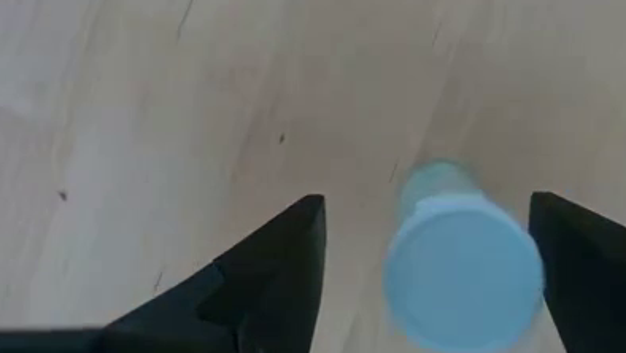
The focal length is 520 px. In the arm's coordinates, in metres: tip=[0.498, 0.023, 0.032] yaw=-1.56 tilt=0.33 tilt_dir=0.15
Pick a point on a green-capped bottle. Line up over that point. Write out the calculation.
Green-capped bottle: at (461, 269)
Spot straight below the gripper: (429, 221)
Offset right in the picture: about 0.004 m
Offset up in the picture: about -0.002 m
Picture right, in the arm's axes = (cos(yaw), sin(yaw)) = (cos(-1.56), sin(-1.56)) = (0.011, -1.000)
Picture up, in the arm's axes = (-sin(yaw), cos(yaw)) = (1.000, 0.011)
Move = offset right * picture right + offset up * picture up = 0.004 * (0.011, -1.000) + (-0.002) * (1.000, 0.011) = (-0.002, -0.004) m
New position = tip + move = (0.498, 0.023) + (-0.002, -0.004) = (0.496, 0.019) m
Length of the move = sqrt((-0.002)^2 + (-0.004)^2) = 0.004 m
Lined up before moving (within 0.02 m)? 0.004 < 0.02, so yes
